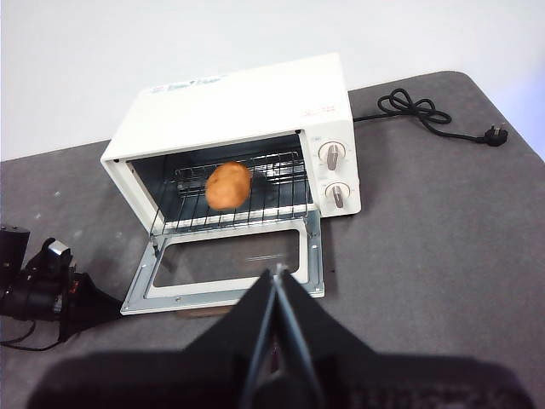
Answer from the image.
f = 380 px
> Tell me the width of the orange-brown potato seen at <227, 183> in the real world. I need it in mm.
67
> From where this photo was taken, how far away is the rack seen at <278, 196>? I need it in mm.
653
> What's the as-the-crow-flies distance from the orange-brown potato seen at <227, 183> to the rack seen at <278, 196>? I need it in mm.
114
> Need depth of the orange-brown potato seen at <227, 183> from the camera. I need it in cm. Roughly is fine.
57
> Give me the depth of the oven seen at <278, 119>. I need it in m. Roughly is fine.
0.52
